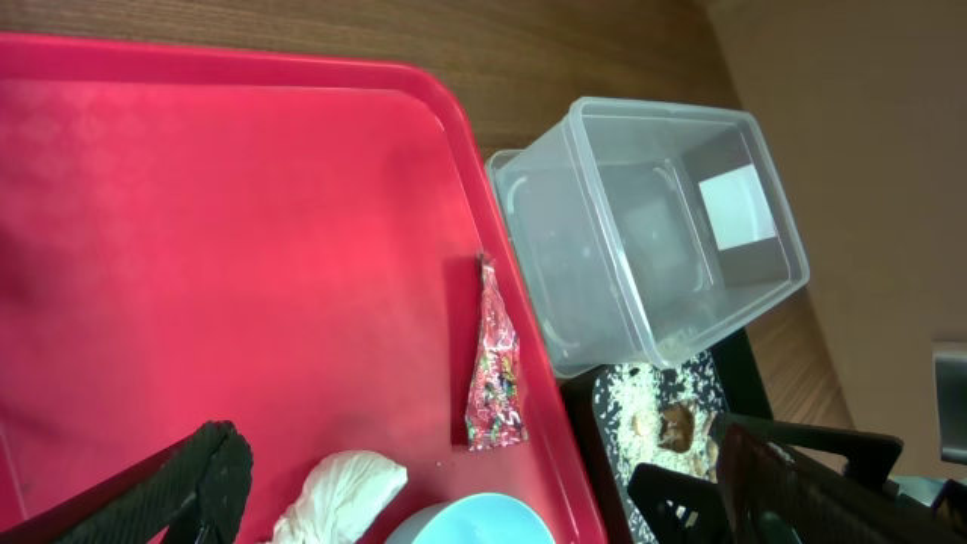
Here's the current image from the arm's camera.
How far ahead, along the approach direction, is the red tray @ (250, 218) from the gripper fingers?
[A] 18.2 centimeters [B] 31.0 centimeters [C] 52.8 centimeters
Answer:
A
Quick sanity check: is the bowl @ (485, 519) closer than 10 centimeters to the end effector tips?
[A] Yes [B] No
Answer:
B
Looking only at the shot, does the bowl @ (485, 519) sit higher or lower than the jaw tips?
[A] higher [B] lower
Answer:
B
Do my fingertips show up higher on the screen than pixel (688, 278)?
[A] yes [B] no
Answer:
B
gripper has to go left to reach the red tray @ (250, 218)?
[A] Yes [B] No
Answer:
A
